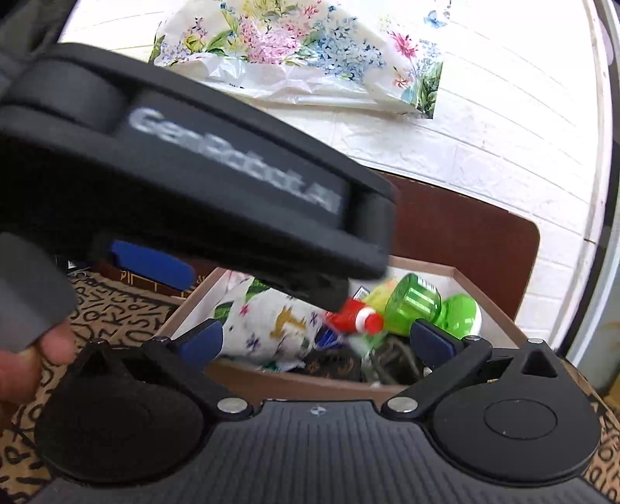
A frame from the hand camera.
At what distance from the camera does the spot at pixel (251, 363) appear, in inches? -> 7.0 in
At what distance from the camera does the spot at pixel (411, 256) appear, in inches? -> 15.9 in
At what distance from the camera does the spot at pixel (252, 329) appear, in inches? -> 7.4 in
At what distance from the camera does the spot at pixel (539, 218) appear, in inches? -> 16.9 in
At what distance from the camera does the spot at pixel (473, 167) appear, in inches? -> 16.1 in
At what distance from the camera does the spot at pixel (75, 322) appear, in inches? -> 10.5 in
